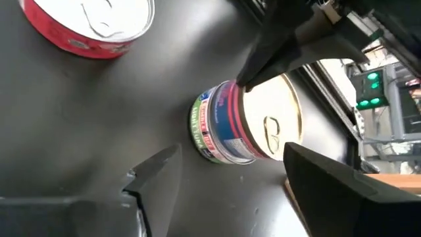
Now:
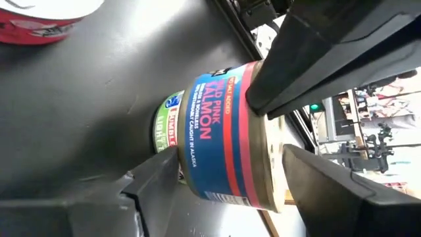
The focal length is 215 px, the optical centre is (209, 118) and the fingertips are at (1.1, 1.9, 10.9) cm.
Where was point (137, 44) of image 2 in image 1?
[178, 51]
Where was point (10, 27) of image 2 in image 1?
[98, 49]
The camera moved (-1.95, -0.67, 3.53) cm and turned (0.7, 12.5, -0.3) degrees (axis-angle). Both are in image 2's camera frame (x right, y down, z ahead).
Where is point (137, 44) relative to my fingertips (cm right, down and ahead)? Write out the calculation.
In image 1: (178, 51)
Lens distortion: small
Without the rotation = (178, 51) rotated by (-0.7, -12.5, 0.3) degrees = (128, 50)
Shift in x = 128 - 137 = -9 px, too small to triangulate
Depth: about 17.5 cm
Right of the camera = (x - centre x) * depth / focal length = (137 - 209) * 17.5 / 215 = -5.9 cm
Down from the camera = (y - centre y) * depth / focal length = (44 - 118) * 17.5 / 215 = -6.0 cm
From the fingertips = (right, down, depth) - fingertips = (-5.9, -6.0, 17.5) - (1.1, 1.9, 10.9) = (-7.0, -7.9, 6.6) cm
Would the fingertips close on that exact spot? no
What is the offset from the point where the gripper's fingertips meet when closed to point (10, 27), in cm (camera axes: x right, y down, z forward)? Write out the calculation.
In image 1: (98, 49)
Lens distortion: small
Without the rotation = (98, 49) rotated by (-0.7, -12.5, 0.3) degrees = (31, 41)
Shift in x = 31 - 10 = 21 px
Pixels from centre = 31 - 209 = -178 px
Depth = (focal length * move right - pixels from centre * move ahead) / shift = (215 * (-1.95) - (-178) * 3.53) / 21 = (-419.25 - (-628.34)) / 21 = 209.09 / 21 = 10.0 cm
Right of the camera = (x - centre x) * depth / focal length = (10 - 209) * 10.0 / 215 = -9.3 cm
Down from the camera = (y - centre y) * depth / focal length = (27 - 118) * 10.0 / 215 = -4.2 cm
From the fingertips = (right, down, depth) - fingertips = (-9.3, -4.2, 10.0) - (1.1, 1.9, 10.9) = (-10.4, -6.1, -0.9) cm
Would the fingertips close on that exact spot? no
